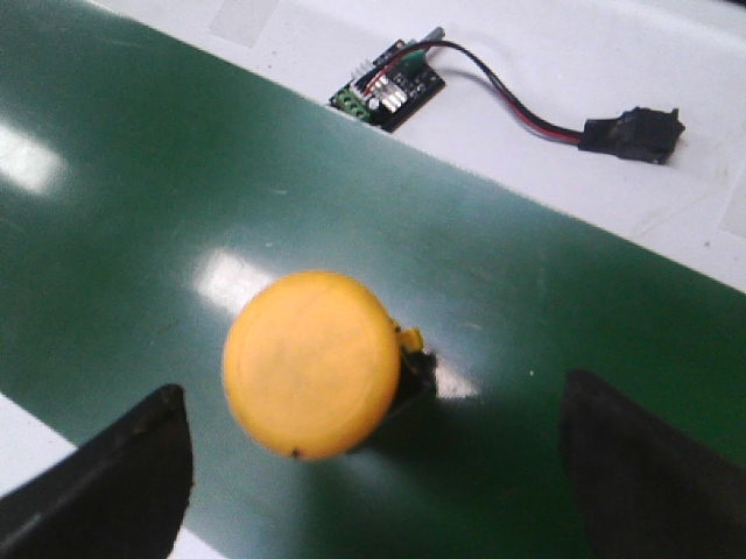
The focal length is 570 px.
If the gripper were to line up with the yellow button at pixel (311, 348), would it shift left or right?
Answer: Left.
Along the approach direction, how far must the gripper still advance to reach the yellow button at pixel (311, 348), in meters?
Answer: 0.008 m.
